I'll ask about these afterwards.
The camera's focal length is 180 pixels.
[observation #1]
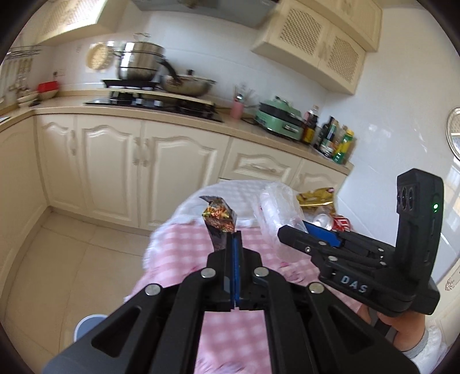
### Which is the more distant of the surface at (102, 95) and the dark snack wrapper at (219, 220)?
surface at (102, 95)

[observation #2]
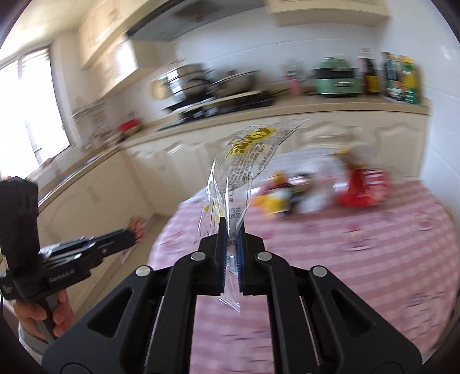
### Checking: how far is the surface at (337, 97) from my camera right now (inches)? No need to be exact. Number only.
27

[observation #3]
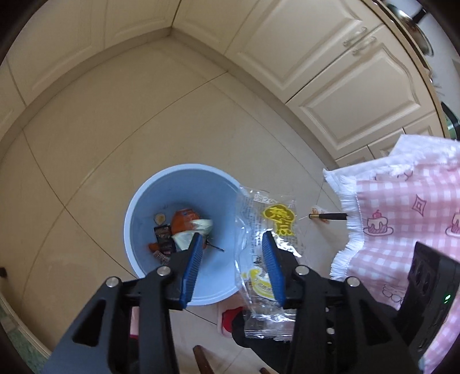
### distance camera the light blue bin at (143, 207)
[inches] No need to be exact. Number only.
11

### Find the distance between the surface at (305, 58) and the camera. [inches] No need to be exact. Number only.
21

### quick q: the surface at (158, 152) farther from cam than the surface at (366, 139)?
No

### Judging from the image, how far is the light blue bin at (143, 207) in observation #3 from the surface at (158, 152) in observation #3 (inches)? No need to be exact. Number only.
12

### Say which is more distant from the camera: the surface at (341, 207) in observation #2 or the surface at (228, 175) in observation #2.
surface at (341, 207) in observation #2

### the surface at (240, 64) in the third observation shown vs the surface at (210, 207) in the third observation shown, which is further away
surface at (240, 64) in the third observation shown

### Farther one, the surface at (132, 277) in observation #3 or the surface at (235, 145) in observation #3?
surface at (235, 145) in observation #3

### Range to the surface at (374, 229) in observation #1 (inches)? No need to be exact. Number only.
29

